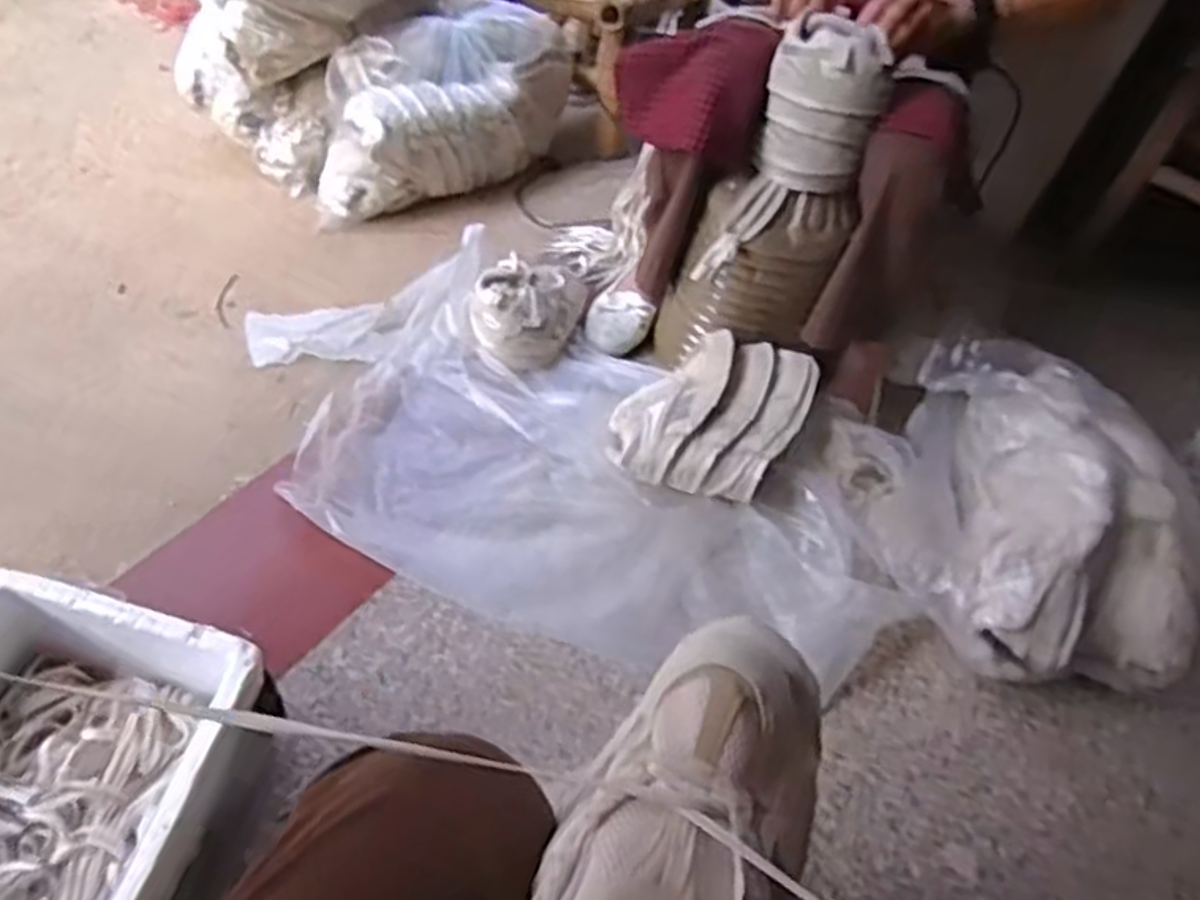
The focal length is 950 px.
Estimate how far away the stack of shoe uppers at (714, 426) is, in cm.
119.0
